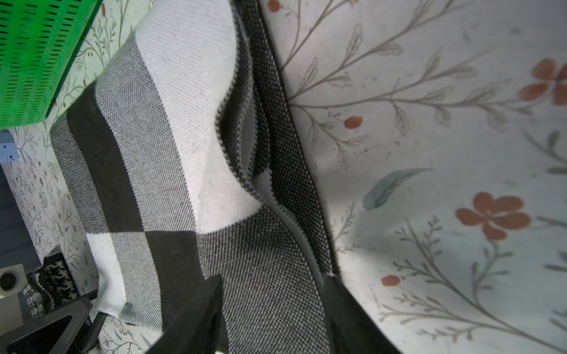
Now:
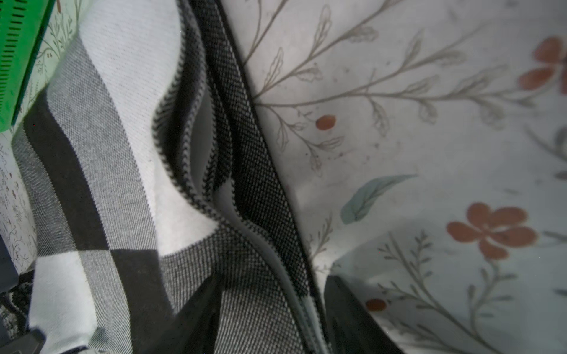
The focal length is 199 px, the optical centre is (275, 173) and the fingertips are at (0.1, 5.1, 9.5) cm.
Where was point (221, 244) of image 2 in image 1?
[260, 223]
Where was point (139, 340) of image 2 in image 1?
[169, 313]
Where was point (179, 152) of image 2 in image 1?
[232, 144]
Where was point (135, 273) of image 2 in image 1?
[168, 252]
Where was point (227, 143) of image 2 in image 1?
[265, 138]
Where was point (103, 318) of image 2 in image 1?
[131, 295]
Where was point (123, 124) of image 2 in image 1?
[169, 119]
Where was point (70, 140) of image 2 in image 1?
[113, 132]
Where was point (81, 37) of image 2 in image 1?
[136, 42]
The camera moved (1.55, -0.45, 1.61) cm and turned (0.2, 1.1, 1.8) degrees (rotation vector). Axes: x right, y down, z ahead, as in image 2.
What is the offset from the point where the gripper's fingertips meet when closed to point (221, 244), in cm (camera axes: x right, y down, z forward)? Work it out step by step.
In image 1: (260, 223)
Lens distortion: small
Without the rotation = (260, 223) rotated by (-0.2, -1.1, -1.8) degrees = (258, 224)
Parallax in x = 258 − 221 = 37 px
Pixels from centre = 258 − 275 = -17 px
Depth = (focal length × move right − pixels from centre × move ahead) / parallax = (199 × 1.55 − (-17) × 1.61) / 37 = (308.45 − (-27.37)) / 37 = 335.82 / 37 = 9.1 cm
Right of the camera ≈ -2.5 cm
Down from the camera ≈ 3.0 cm
From the fingertips = (right, down, depth) − fingertips = (-2.5, 3.0, 9.1) − (0.1, 5.1, 9.5) = (-2.6, -2.1, -0.4) cm
Between the fingers? no
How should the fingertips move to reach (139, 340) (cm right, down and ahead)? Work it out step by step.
In image 1: (169, 313)
Lens distortion: small
Without the rotation = (169, 313) rotated by (-0.2, -1.1, -1.8) degrees = (168, 319)
Parallax in x = 168 − 139 = 29 px
Pixels from centre = 168 − 275 = -107 px
Depth = (focal length × move right − pixels from centre × move ahead) / parallax = (199 × 1.55 − (-107) × 1.61) / 29 = (308.45 − (-172.27)) / 29 = 480.72 / 29 = 16.6 cm
Right of the camera ≈ -11.4 cm
Down from the camera ≈ 13.0 cm
From the fingertips = (right, down, depth) − fingertips = (-11.4, 13.0, 16.6) − (0.1, 5.1, 9.5) = (-11.5, 7.9, 7.1) cm
Between the fingers? no
